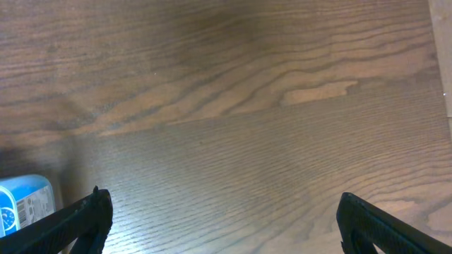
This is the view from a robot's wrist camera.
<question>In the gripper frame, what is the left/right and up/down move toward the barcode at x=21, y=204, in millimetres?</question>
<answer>left by 174 mm / down by 71 mm</answer>
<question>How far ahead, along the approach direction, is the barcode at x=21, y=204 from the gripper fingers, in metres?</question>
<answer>0.076 m</answer>
